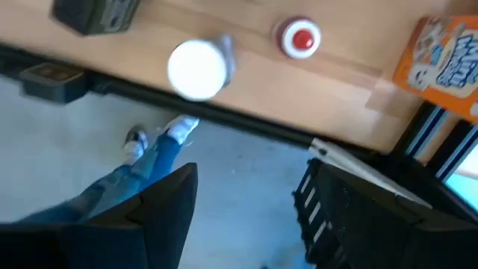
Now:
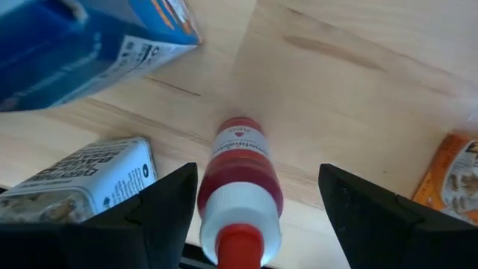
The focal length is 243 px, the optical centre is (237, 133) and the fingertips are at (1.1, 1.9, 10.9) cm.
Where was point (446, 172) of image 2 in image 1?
[416, 42]
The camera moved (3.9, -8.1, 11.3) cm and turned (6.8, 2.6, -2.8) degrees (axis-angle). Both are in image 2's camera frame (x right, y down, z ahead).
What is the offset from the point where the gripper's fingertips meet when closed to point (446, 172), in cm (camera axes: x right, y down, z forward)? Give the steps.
Match in image 1: (416, 42)
Lens distortion: small
Corrected for the turn = (416, 42) rotated by (-6.8, -2.6, 2.8) degrees = (397, 84)
Shift in y = 84 - 172 = -88 px
Pixels from centre = 84 - 133 = -49 px
Depth = (focal length * move down - pixels from centre * move ahead) / shift = (243 * (-8.1) - (-49) * 11.3) / (-88) = (-1968.3 - (-553.7)) / (-88) = -1414.6 / (-88) = 16.1 cm
Right of the camera: about 14.0 cm
Down from the camera: about 2.7 cm
Offset = (right, down, depth) - fingertips = (14.0, 2.7, 16.1) - (1.1, 1.9, 10.9) = (12.9, 0.8, 5.2) cm
Between the fingers? no
